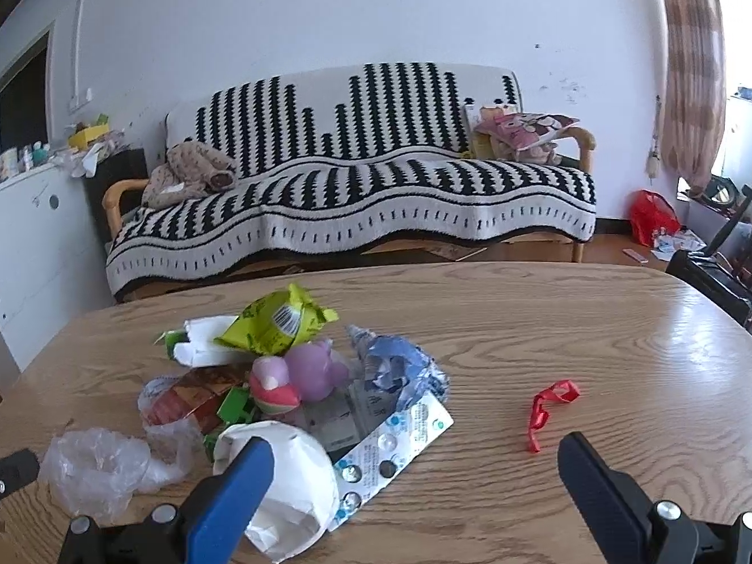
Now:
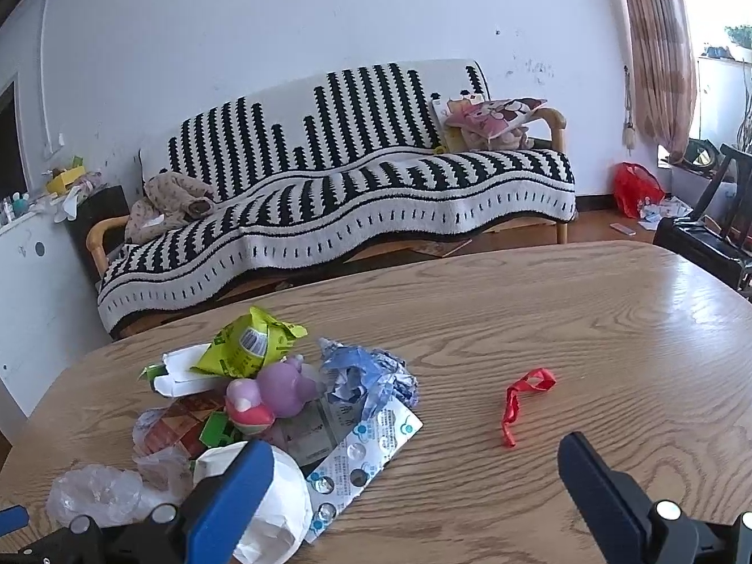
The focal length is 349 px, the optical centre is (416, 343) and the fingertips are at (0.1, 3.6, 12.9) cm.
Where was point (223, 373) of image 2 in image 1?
[248, 348]
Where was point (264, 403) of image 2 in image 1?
[292, 384]
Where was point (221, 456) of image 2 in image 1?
[244, 434]
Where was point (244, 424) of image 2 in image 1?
[268, 402]
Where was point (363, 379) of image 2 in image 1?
[408, 370]
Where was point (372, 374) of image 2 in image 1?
[415, 366]
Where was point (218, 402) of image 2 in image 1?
[237, 377]
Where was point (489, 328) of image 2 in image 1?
[515, 336]
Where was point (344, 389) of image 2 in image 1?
[385, 378]
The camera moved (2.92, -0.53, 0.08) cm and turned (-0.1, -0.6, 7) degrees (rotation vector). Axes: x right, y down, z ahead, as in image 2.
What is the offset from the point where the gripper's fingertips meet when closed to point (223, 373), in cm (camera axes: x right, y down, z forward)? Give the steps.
Same point in image 1: (248, 348)
Lens distortion: too large to triangulate
Depth by eye ≈ 25.1 cm
Right of the camera ≈ -15.7 cm
Down from the camera ≈ 2.4 cm
From the fingertips = (right, down, depth) - fingertips = (-15.7, 2.4, 25.1) - (0.1, 3.6, 12.9) = (-15.8, -1.2, 12.2) cm
Between the fingers? no
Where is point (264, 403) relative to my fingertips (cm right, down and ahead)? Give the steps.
Same point in image 1: (292, 384)
Lens distortion: too large to triangulate
Depth by eye ≈ 23.5 cm
Right of the camera ≈ -11.1 cm
Down from the camera ≈ 4.4 cm
From the fingertips = (right, down, depth) - fingertips = (-11.1, 4.4, 23.5) - (0.1, 3.6, 12.9) = (-11.2, 0.8, 10.6) cm
Between the fingers? no
